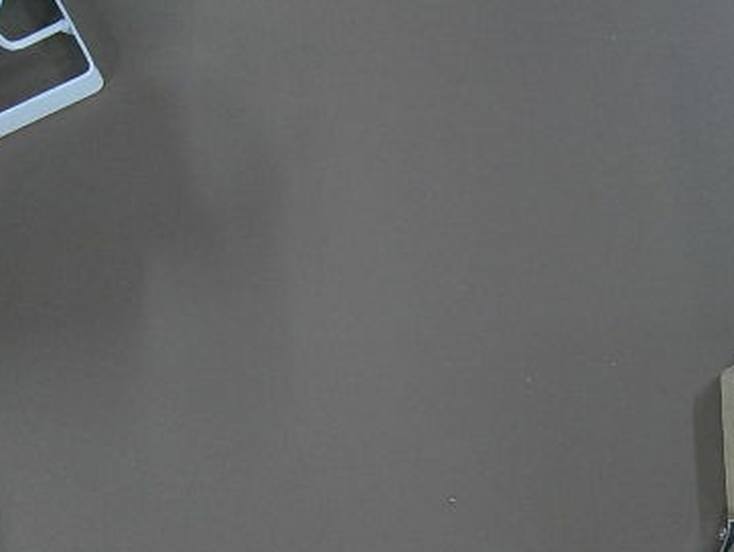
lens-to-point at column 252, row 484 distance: 37.4 cm
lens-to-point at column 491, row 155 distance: 41.2 cm
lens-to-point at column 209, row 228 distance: 40.5 cm
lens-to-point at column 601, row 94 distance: 42.0 cm
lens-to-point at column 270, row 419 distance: 38.1 cm
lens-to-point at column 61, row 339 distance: 39.2 cm
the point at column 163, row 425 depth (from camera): 38.1 cm
